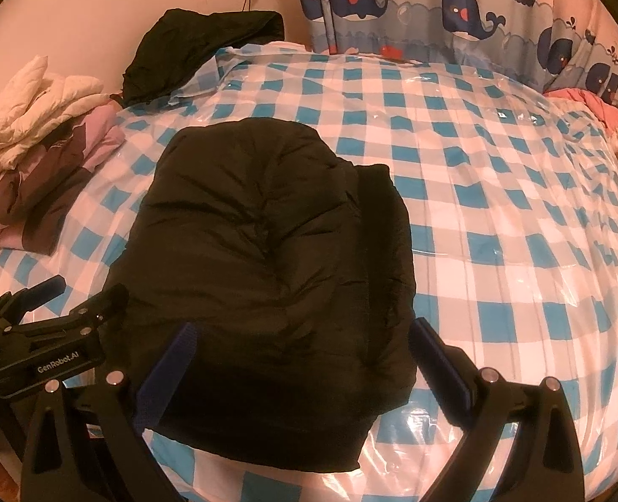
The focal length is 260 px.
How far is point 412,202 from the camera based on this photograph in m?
0.391

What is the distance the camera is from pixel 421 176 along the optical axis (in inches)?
16.83

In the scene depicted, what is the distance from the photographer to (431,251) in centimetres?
33.2

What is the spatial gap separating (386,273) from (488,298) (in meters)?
0.171

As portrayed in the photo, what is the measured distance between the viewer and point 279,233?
19.6 cm

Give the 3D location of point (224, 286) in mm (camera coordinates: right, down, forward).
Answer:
(-59, 25, 174)

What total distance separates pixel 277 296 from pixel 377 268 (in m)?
0.111

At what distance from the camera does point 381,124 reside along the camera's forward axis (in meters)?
0.537

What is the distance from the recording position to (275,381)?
138 mm

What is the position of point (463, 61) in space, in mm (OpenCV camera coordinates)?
(564, -681, 623)

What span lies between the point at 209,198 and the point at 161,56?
2.554 ft

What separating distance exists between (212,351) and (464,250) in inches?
13.51

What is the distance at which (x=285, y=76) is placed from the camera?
0.627 metres

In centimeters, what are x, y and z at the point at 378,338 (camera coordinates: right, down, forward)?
(5.5, 6.8, 19.1)

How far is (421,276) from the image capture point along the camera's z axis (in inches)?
12.27

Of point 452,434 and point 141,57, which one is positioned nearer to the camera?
point 452,434

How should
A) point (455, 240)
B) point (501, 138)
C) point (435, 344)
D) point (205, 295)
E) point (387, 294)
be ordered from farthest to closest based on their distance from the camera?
point (501, 138) > point (455, 240) > point (387, 294) > point (205, 295) > point (435, 344)

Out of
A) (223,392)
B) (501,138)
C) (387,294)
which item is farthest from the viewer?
(501,138)

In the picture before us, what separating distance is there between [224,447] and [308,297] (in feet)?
0.511

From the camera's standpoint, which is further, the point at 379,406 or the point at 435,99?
the point at 435,99

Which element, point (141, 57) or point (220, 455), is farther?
point (141, 57)

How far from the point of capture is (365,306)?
0.666ft

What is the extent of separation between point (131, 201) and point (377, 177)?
455mm
